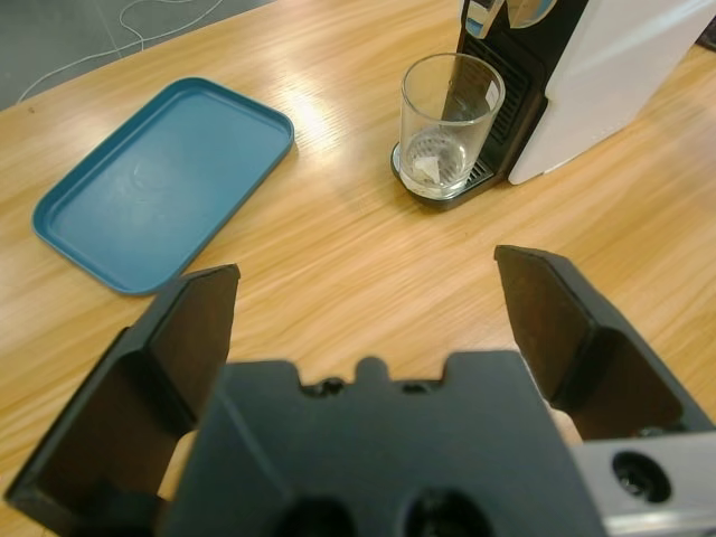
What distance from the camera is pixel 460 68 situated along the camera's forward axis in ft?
0.834

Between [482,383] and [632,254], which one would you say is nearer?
[482,383]

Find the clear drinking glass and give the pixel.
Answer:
[450,118]

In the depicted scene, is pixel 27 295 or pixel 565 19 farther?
pixel 27 295

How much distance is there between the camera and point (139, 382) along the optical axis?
0.072 m

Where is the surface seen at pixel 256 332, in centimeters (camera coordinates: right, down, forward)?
(-9.2, 3.6, 27.9)

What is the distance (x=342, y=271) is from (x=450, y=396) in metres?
0.254

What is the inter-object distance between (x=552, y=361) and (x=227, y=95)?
423 millimetres

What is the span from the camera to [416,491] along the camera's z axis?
0.040 meters

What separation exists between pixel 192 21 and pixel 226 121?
180.6 centimetres

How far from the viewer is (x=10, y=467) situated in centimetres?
23.8

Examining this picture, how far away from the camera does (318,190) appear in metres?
0.333

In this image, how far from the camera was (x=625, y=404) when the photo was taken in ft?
0.217

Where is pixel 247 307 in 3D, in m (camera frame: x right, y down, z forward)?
(-0.102, 0.015, 0.288)

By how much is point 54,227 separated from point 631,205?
56.3cm

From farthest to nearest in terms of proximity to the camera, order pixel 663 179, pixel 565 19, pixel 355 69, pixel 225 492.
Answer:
pixel 355 69 → pixel 663 179 → pixel 565 19 → pixel 225 492

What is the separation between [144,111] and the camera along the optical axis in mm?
357

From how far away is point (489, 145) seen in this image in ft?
0.977
